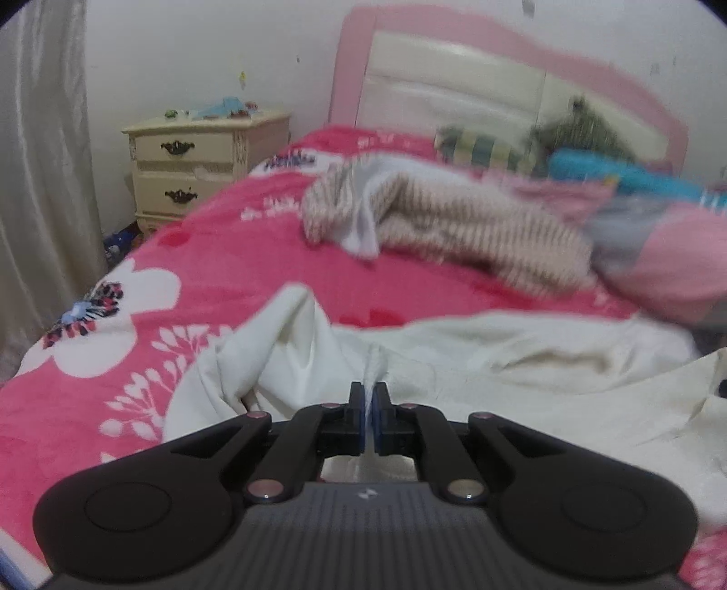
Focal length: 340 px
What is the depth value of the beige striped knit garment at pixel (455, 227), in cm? about 44.4 cm
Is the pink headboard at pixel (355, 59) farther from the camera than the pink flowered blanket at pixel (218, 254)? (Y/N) Y
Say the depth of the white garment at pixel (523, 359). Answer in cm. about 30.0 cm
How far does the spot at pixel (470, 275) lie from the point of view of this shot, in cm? about 43.7 cm
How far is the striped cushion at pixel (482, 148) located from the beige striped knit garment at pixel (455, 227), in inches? about 24.0 in
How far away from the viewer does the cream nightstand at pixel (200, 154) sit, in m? about 0.939 m
